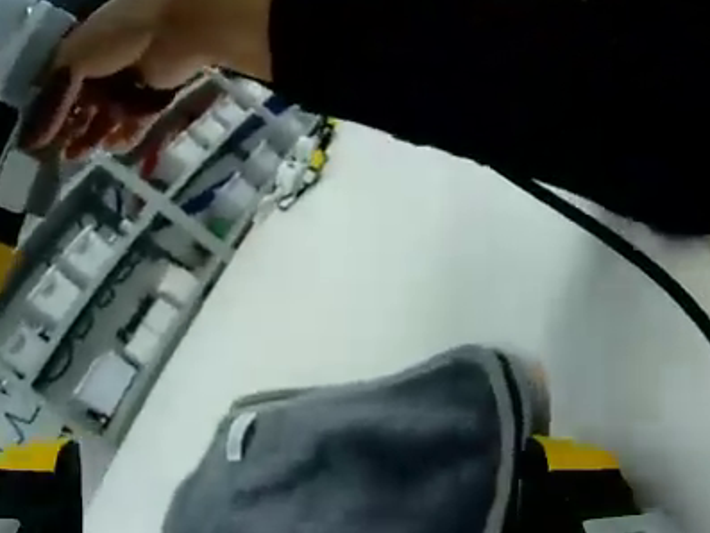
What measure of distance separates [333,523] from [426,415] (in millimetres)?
80

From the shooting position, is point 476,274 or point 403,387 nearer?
point 403,387

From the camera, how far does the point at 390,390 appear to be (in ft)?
0.732

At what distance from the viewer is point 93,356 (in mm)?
2179

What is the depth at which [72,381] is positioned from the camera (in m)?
2.004

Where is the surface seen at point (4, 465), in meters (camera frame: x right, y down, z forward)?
(-0.091, 0.054, 0.058)

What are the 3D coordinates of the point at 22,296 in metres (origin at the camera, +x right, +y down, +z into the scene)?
(-2.327, 0.196, 1.921)

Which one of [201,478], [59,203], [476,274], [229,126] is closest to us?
[476,274]

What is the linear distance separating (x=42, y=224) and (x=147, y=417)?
72.93 inches

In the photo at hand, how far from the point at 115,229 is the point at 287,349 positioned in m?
2.910

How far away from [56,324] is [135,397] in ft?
2.093

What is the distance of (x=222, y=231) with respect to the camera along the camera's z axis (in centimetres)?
301.8

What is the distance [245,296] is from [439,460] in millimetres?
645

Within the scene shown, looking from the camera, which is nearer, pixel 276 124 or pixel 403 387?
pixel 403 387

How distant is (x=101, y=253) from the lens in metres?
1.927

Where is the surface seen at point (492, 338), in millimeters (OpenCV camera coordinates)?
(79, 40, 203)

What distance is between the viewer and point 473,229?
28.8 cm

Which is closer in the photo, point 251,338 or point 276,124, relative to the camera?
point 251,338

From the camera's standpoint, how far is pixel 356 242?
460mm

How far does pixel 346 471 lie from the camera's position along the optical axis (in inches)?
7.86

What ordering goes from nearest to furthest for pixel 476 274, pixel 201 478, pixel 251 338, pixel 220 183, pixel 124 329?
1. pixel 476 274
2. pixel 201 478
3. pixel 251 338
4. pixel 124 329
5. pixel 220 183

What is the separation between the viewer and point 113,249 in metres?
1.998

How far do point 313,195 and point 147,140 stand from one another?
278.6cm
